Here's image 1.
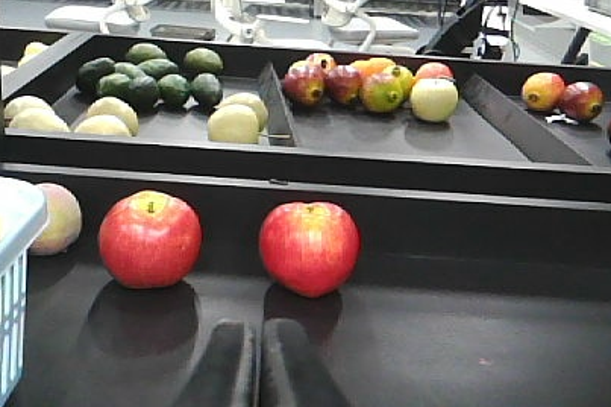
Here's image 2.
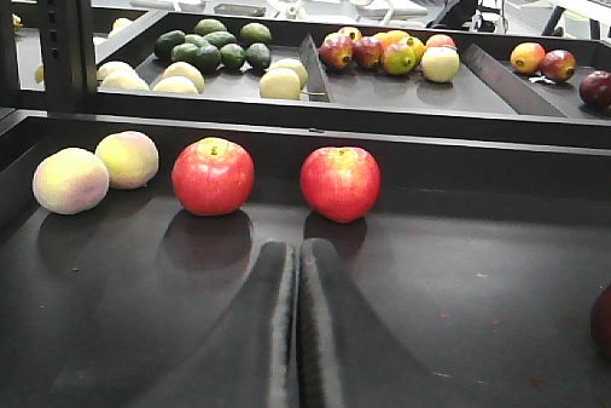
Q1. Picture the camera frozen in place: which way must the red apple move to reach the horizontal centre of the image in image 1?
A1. right

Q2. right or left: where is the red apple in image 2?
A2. left

